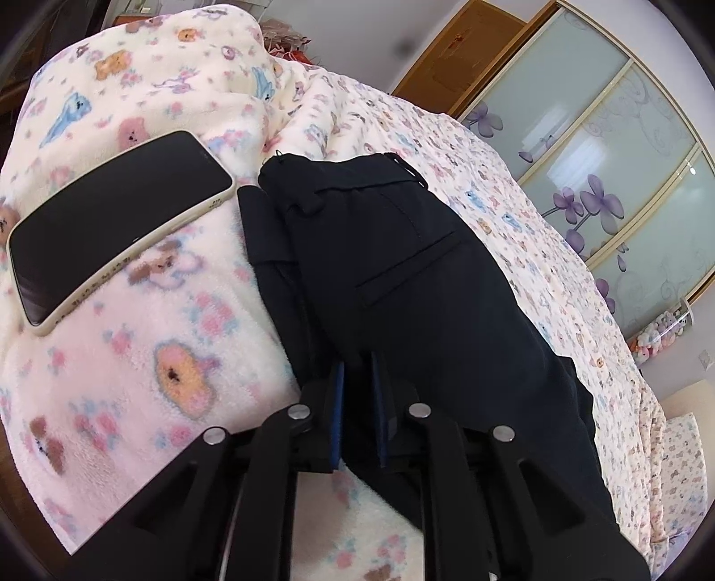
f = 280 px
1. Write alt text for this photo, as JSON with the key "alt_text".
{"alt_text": "A black gripper reaches toward a folded dark garment on a bed with a pastel animal-print cover, with a phone lying nearby and flower-decorated sliding doors behind."}
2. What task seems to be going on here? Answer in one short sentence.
The gripper seems to be folding or handling a dark garment on a bed.
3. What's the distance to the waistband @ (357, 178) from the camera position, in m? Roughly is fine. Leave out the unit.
0.18
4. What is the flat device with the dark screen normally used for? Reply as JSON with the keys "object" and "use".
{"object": "smartphone", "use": "making calls, sending messages and using apps"}
